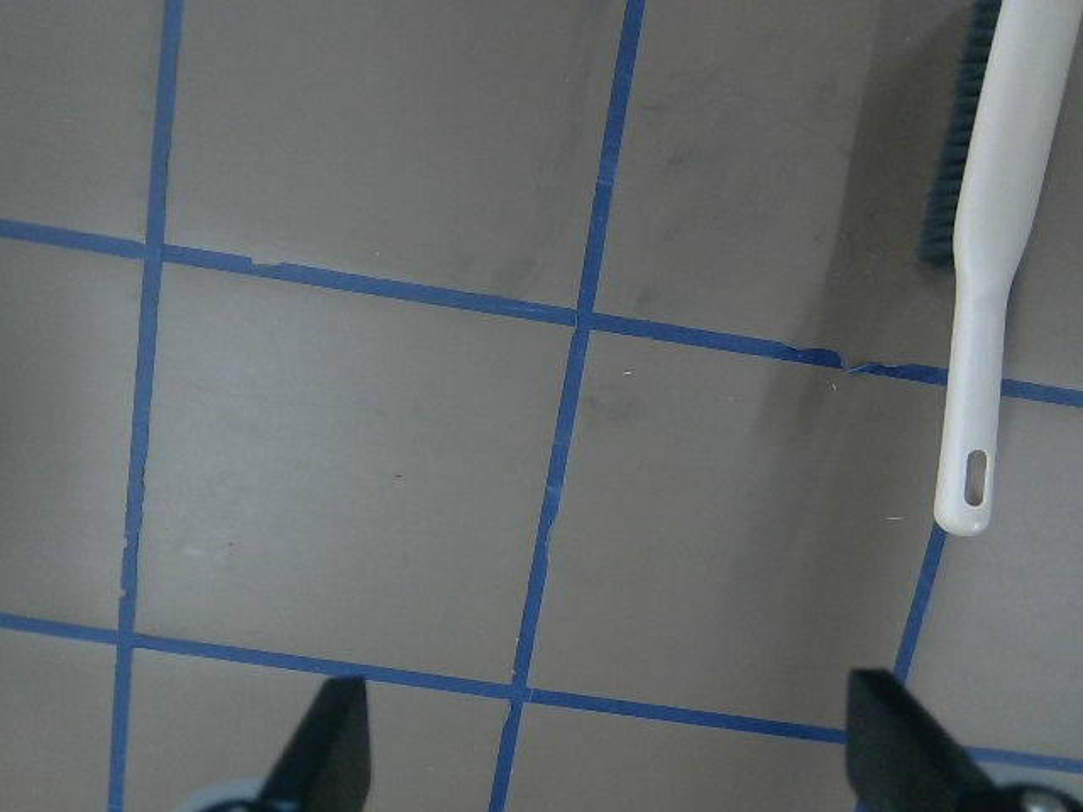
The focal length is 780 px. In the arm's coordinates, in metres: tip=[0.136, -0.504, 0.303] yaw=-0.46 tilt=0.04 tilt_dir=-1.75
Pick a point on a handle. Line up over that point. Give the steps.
Handle: at (972, 413)
Spot straight below the gripper: (560, 435)
Offset right in the picture ≈ 0.203 m
Offset up in the picture ≈ 0.021 m
Picture right, in the arm's axes = (cos(yaw), sin(yaw)) = (cos(-0.46), sin(-0.46)) = (0.896, -0.444)
Picture up, in the arm's axes = (-sin(yaw), cos(yaw)) = (0.444, 0.896)
Move = offset right × picture right + offset up × picture up = 0.203 × (0.896, -0.444) + 0.021 × (0.444, 0.896) = (0.191, -0.071) m
Goal = tip + move = (0.136, -0.504) + (0.191, -0.071) = (0.327, -0.575) m
Length of the move = √(0.191² + (-0.071)²) = 0.204 m
Lined up before moving (within 0.02 m)? 0.204 ≥ 0.02, so no
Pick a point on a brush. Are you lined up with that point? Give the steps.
Brush: at (1021, 41)
Spot straight below the gripper: (560, 435)
Offset right in the picture ≈ 0.223 m
Offset up in the picture ≈ 0.202 m
Picture right, in the arm's axes = (cos(yaw), sin(yaw)) = (cos(-0.46), sin(-0.46)) = (0.896, -0.444)
Picture up, in the arm's axes = (-sin(yaw), cos(yaw)) = (0.444, 0.896)
Move = offset right × picture right + offset up × picture up = 0.223 × (0.896, -0.444) + 0.202 × (0.444, 0.896) = (0.289, 0.082) m
Goal = tip + move = (0.136, -0.504) + (0.289, 0.082) = (0.425, -0.422) m
Length of the move = √(0.289² + 0.082²) = 0.300 m
Lined up (within 0.02 m)? 0.300 ≥ 0.02, so no
